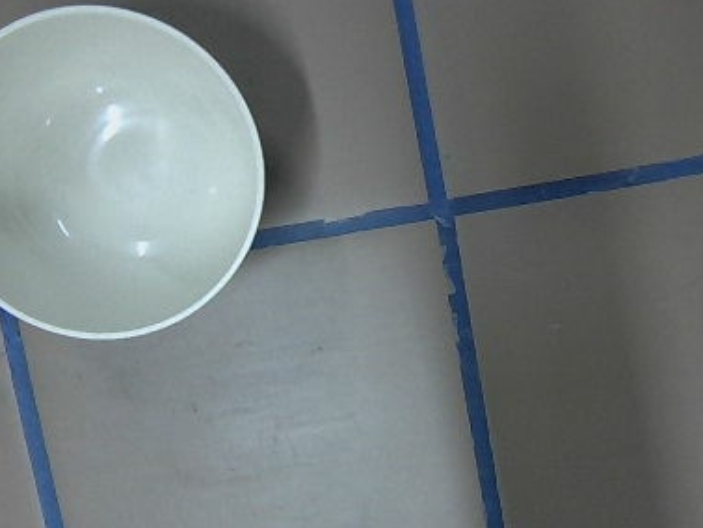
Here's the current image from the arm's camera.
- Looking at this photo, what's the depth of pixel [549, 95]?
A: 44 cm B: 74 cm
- A
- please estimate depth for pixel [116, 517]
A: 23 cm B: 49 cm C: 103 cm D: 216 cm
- B
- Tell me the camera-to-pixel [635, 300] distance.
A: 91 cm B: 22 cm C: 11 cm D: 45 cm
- D
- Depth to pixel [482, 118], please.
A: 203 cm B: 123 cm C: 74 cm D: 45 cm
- D
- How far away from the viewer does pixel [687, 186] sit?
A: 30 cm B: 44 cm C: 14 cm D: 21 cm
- B
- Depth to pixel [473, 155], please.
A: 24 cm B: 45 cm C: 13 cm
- B
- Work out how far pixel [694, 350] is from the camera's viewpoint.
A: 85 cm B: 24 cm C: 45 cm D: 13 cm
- C
